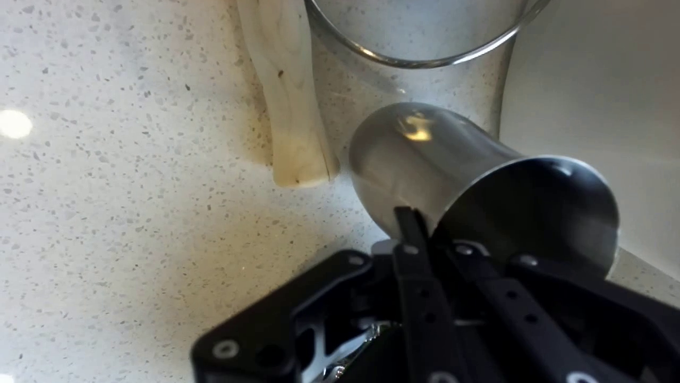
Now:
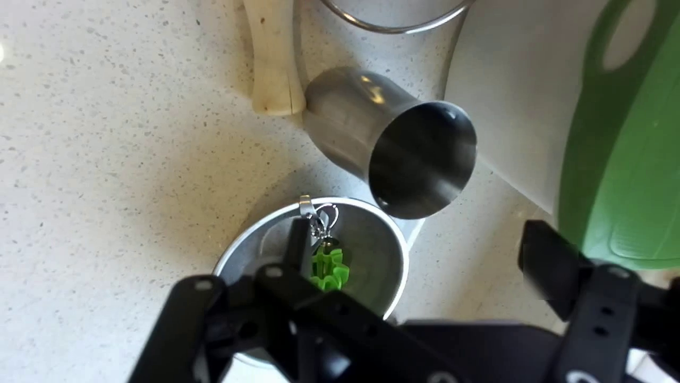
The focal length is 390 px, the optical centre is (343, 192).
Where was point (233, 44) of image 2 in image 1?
[234, 108]
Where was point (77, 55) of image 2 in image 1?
[41, 148]
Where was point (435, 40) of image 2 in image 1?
[480, 67]
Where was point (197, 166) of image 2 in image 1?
[205, 259]
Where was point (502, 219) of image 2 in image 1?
hidden
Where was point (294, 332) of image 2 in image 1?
on the gripper
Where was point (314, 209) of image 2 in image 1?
hidden
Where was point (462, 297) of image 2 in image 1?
hidden
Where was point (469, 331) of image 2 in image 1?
on the gripper
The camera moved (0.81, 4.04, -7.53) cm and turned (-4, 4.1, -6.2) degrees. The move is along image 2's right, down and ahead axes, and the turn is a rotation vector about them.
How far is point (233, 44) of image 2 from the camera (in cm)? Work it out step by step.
In image 1: (234, 108)
Lens distortion: small
Without the rotation = (234, 108) rotated by (4, -4.1, 6.2) degrees = (213, 63)
Disparity in x = 213 − 233 = -20 px
Pixels from centre = 213 − 343 = -130 px
Depth = (focal length × move right − pixels from centre × move ahead) ÷ disparity = (390 × 0.81 − (-130) × (-7.53)) ÷ (-20) = (315.9 − 978.9) ÷ (-20) = -663 ÷ (-20) = 33.1 cm
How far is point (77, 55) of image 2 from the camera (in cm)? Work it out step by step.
In image 1: (41, 148)
Lens distortion: small
Without the rotation = (41, 148) rotated by (4, -4.1, 6.2) degrees = (-2, 80)
Disparity in x = -2 − 77 = -79 px
Pixels from centre = -2 − 343 = -345 px
Depth = (focal length × move right − pixels from centre × move ahead) ÷ disparity = (390 × 0.81 − (-345) × (-7.53)) ÷ (-79) = (315.9 − 2597.85) ÷ (-79) = -2281.95 ÷ (-79) = 28.9 cm
